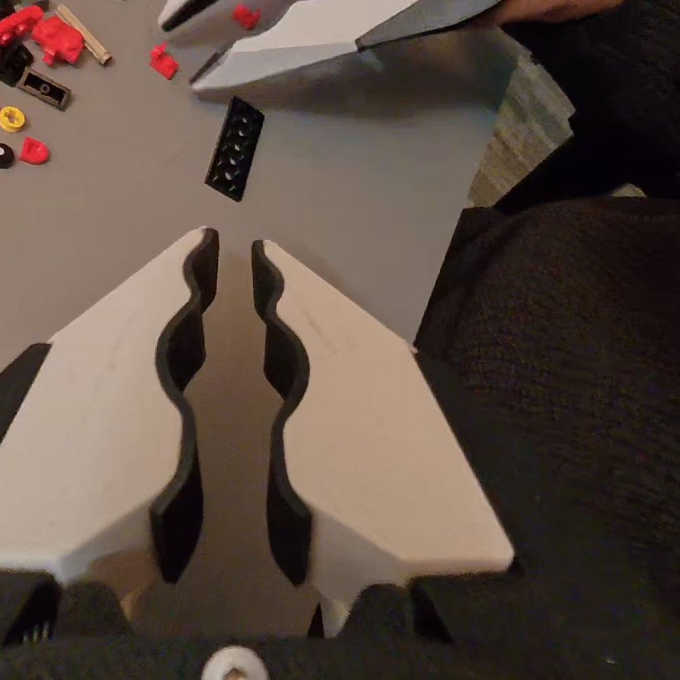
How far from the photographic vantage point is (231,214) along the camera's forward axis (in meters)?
0.218

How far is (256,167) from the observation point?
0.234m

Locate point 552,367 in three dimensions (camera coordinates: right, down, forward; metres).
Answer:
(0.075, 0.009, 0.234)

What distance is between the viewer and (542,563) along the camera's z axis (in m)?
0.071

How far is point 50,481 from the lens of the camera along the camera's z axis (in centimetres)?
6.9

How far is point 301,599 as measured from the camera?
196mm

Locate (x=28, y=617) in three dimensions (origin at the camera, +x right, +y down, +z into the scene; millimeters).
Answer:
(-33, 29, 57)

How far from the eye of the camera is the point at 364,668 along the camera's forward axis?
5.5 centimetres

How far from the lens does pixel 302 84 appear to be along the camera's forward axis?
10.56 inches

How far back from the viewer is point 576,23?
30.0 centimetres

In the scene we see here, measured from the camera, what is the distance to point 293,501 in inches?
2.90
